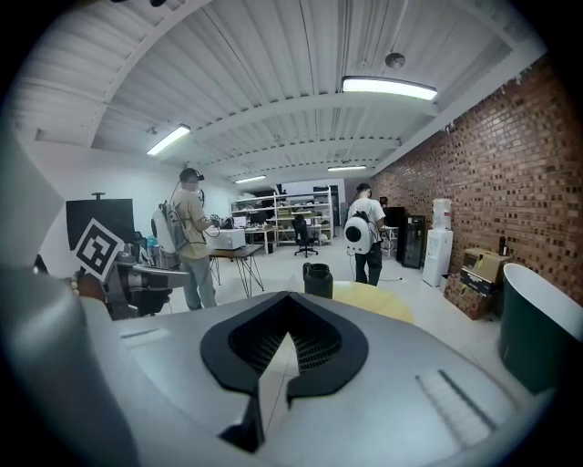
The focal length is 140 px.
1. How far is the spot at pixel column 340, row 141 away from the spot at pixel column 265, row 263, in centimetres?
353.7
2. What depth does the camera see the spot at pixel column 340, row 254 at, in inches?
141.6
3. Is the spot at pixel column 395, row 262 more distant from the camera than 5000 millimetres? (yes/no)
No
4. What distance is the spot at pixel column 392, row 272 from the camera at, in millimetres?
2174
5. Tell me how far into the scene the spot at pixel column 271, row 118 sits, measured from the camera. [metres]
2.072
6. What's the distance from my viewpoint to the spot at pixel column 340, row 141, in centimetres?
295.1
